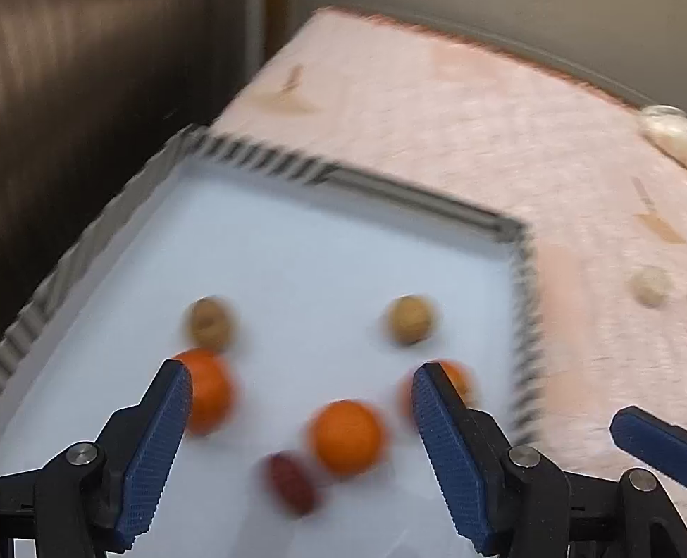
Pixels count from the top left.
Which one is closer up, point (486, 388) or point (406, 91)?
point (486, 388)
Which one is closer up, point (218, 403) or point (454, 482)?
point (454, 482)
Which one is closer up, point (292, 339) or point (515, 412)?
point (515, 412)
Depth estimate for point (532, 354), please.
approx. 7.3 inches
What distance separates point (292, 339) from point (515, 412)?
approx. 4.4 inches
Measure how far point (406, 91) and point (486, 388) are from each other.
approx. 12.5 inches
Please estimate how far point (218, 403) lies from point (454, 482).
approx. 4.1 inches
